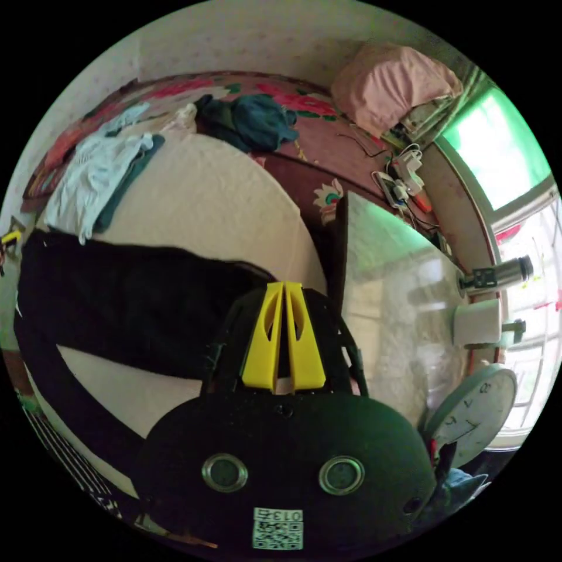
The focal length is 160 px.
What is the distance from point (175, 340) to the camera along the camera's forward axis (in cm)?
19.5

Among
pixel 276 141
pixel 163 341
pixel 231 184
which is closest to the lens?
pixel 163 341

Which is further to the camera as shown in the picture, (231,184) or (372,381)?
(231,184)

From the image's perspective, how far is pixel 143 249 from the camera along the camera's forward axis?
0.207 m

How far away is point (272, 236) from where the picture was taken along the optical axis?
0.877 feet

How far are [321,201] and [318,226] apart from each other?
0.082 meters

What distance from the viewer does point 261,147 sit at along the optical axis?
1.122 feet

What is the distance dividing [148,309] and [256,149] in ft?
1.461

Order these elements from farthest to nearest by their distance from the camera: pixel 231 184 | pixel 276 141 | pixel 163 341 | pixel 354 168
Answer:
1. pixel 354 168
2. pixel 276 141
3. pixel 231 184
4. pixel 163 341

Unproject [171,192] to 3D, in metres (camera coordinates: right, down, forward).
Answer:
(-0.213, -0.179, 0.240)

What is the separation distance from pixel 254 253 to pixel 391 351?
0.920ft

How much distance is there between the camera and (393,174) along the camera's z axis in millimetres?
491

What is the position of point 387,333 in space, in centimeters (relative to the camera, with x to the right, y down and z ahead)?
(17.0, 7.8, 23.0)

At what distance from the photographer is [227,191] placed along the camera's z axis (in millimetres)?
265

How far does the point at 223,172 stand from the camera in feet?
0.887

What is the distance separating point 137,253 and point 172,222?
0.261 ft

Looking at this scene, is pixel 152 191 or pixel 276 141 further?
pixel 276 141

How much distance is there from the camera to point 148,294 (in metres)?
0.196

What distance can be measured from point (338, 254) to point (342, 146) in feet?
1.870

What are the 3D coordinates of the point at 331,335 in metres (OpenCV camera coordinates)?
(0.024, 0.024, 0.078)

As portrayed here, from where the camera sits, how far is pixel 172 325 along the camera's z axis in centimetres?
19.8

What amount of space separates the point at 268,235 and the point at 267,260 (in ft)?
0.147
